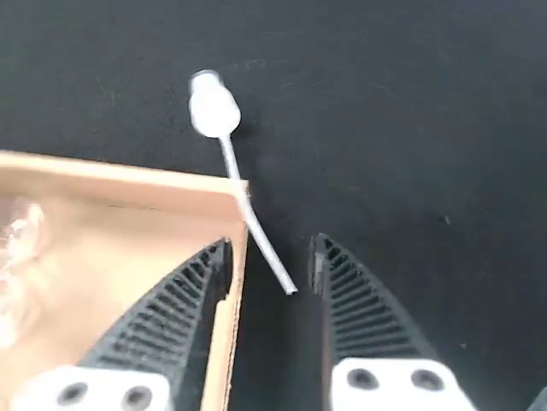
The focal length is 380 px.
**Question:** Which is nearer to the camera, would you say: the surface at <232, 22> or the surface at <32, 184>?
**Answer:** the surface at <32, 184>

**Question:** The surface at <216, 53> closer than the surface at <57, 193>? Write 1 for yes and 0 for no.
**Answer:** 0

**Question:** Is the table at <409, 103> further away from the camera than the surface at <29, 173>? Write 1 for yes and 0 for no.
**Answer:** 1

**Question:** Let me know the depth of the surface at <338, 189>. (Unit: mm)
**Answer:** 228 mm

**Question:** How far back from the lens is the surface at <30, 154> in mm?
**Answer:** 225 mm

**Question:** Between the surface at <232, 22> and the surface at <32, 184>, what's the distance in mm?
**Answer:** 151 mm

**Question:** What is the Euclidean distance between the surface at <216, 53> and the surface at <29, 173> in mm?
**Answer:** 127 mm

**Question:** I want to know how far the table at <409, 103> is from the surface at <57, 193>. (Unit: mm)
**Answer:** 208 mm

